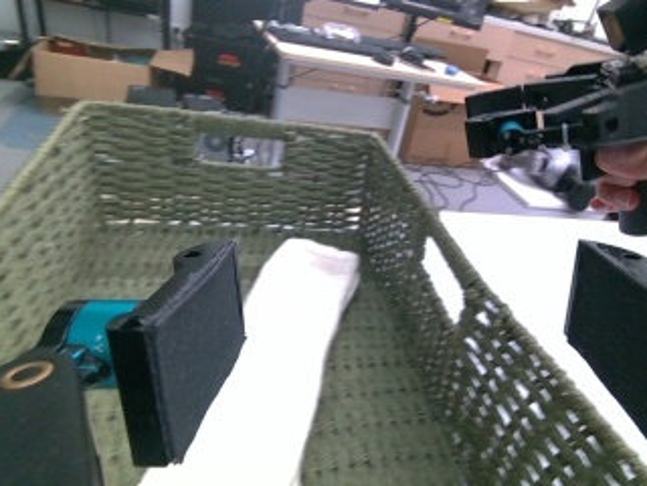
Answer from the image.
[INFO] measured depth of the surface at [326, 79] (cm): 228.5
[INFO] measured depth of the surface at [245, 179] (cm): 43.7
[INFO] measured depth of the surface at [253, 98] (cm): 273.7
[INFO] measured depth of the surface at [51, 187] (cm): 30.1
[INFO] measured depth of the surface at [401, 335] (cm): 35.6
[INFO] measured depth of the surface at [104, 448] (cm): 25.2
